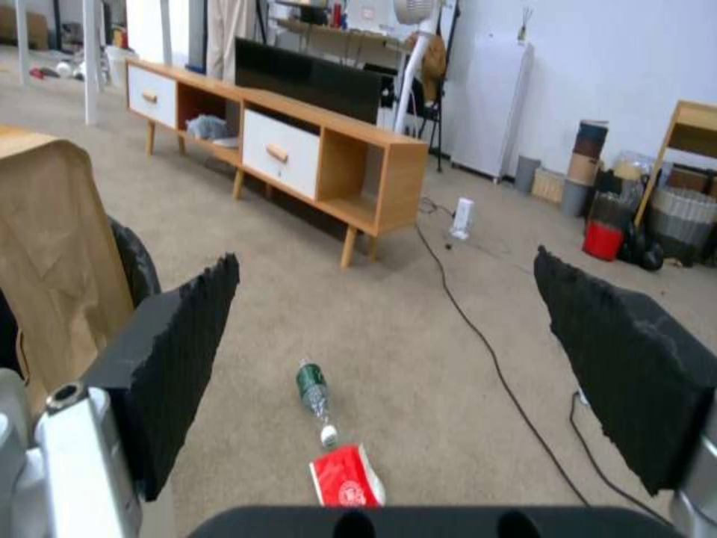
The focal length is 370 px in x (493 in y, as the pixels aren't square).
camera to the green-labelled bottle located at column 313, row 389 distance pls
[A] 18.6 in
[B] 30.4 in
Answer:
[B] 30.4 in
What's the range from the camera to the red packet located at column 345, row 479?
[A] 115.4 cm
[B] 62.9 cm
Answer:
[B] 62.9 cm
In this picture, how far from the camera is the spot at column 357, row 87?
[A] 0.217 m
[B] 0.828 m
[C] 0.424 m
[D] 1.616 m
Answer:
[D] 1.616 m
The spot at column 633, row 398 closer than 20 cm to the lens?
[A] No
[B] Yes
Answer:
[B] Yes
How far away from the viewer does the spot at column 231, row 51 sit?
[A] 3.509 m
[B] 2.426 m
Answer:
[B] 2.426 m
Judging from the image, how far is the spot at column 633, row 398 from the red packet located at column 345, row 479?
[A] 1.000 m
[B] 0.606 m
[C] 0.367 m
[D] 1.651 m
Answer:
[B] 0.606 m
